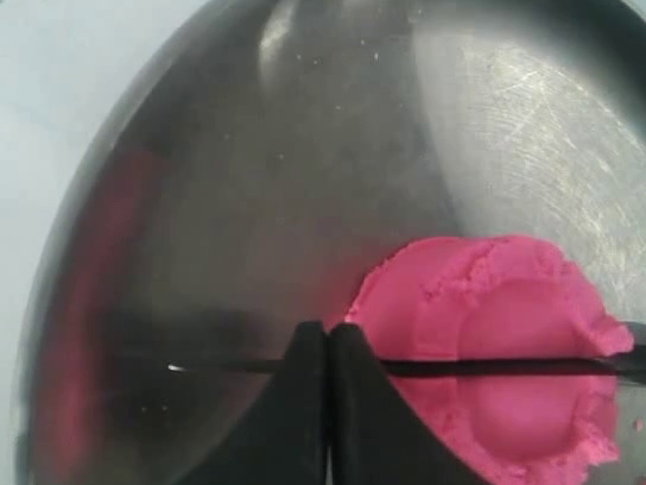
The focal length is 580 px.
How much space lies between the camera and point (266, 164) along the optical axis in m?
0.151

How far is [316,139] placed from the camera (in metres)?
0.158

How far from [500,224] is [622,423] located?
82 mm

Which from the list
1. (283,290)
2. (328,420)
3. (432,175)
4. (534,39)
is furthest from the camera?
(534,39)

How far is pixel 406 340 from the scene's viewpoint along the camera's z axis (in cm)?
13.5

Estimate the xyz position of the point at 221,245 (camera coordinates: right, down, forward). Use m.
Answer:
(-0.025, 0.001, 0.144)

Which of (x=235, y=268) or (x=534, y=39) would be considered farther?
(x=534, y=39)

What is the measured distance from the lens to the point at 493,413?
142 millimetres

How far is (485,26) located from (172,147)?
4.38 inches

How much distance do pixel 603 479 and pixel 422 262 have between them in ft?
0.351

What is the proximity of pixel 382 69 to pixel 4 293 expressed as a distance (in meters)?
0.114

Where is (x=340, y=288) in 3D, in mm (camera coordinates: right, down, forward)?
(5, 12, 157)

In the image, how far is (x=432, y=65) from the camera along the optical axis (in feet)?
0.583

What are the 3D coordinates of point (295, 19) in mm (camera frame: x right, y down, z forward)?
(-7, -59, 153)

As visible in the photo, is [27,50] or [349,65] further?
[349,65]

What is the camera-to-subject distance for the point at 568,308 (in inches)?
5.90

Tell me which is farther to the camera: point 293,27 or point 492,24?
point 492,24

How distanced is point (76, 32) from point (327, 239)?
7.9cm

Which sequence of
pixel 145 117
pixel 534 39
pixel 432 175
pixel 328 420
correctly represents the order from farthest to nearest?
pixel 534 39 → pixel 432 175 → pixel 145 117 → pixel 328 420

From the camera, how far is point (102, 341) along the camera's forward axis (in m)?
0.127

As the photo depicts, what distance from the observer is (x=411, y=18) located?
0.571 feet

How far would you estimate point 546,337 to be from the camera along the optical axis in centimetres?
14.8

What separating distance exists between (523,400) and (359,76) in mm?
96
